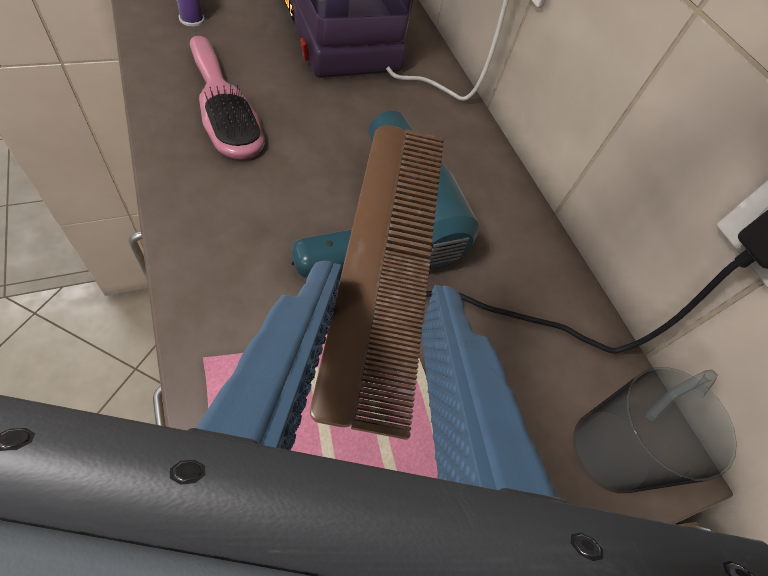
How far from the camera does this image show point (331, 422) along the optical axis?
18.4cm

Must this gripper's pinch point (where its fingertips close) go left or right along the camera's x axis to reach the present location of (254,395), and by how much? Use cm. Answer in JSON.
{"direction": "left", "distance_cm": 2.7}

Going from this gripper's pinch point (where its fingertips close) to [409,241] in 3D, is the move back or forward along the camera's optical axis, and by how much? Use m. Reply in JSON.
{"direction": "forward", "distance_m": 0.028}

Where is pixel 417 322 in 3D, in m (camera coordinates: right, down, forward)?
(0.015, 0.015, 0.214)

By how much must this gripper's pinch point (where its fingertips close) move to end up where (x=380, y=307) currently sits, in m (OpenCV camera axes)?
(-0.001, 0.004, 0.006)

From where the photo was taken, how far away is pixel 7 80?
824 millimetres

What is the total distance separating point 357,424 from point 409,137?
6.58 inches

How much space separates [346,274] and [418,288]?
0.110ft

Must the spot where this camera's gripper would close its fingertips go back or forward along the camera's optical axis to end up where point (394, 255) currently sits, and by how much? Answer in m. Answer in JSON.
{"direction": "forward", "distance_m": 0.023}

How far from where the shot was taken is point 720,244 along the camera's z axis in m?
0.425

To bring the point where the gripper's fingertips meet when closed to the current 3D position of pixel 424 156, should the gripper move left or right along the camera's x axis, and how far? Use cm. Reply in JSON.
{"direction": "right", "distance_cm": 2.3}

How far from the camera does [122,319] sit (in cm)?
137.3

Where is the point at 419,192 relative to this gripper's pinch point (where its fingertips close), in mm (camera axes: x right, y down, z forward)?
(19, -55, 46)

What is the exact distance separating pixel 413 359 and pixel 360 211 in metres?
0.081

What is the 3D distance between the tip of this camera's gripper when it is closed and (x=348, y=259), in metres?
0.029

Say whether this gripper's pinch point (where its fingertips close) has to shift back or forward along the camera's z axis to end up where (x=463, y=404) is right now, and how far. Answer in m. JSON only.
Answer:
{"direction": "back", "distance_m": 0.087}

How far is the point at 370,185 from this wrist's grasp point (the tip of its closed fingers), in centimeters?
7.2

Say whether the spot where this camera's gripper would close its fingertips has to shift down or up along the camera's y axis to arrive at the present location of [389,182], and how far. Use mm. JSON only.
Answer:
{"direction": "up", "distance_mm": 60}

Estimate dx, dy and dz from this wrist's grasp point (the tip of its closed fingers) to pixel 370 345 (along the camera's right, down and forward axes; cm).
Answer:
(-0.5, 1.9, -0.5)

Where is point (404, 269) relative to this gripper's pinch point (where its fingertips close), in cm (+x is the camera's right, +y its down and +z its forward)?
(1.0, -1.4, 1.9)
